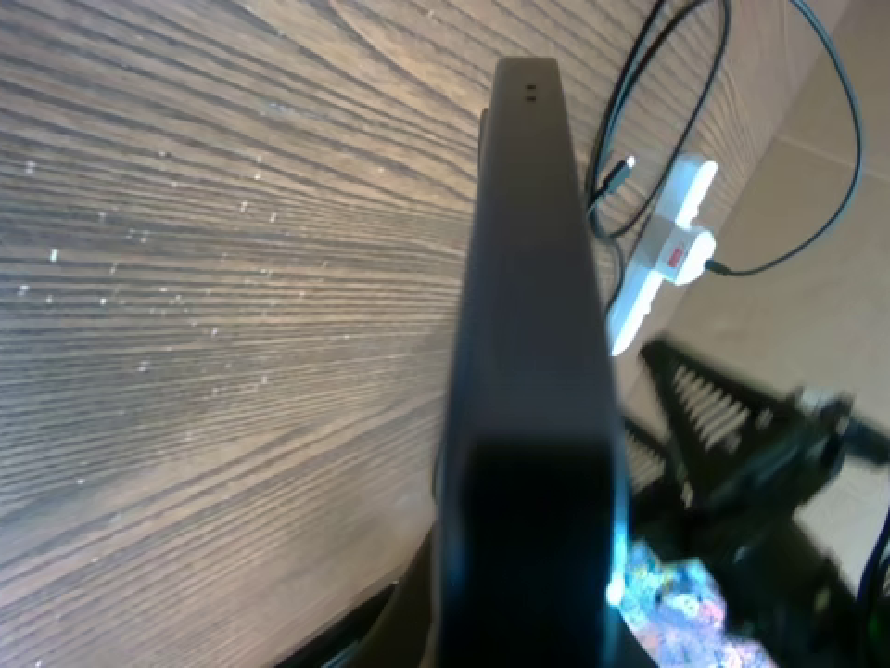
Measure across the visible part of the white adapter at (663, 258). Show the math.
Physical size ≈ 6.3 cm
Endpoints: (637, 246), (699, 275)
Size in pixels = √((699 - 637)² + (275 - 246)²) = 68 px
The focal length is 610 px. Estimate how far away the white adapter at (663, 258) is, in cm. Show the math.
Depth = focal length · physical size / size in pixels = 610 · 6.3 / 68 = 56.5 cm
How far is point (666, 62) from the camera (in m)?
0.398
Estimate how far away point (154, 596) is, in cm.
25.0
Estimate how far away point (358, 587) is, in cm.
44.1
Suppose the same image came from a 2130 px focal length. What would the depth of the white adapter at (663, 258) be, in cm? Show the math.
Depth = focal length · physical size / size in pixels = 2130 · 6.3 / 68 = 197.3 cm
